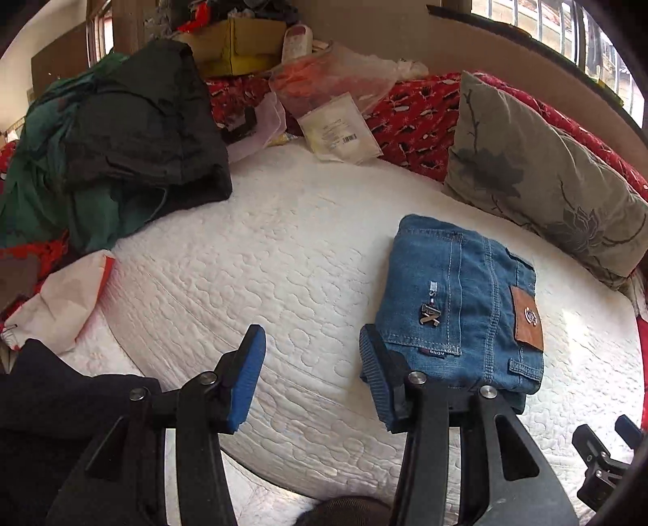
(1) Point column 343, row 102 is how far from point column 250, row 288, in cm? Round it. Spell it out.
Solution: fifty-two centimetres
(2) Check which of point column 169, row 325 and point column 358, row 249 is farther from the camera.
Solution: point column 358, row 249
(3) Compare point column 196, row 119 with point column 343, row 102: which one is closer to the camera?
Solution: point column 196, row 119
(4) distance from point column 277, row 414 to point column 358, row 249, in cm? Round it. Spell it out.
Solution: twenty-two centimetres
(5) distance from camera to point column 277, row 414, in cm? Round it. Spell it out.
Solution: twenty centimetres
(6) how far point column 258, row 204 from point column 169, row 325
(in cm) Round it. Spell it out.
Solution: twenty-three centimetres
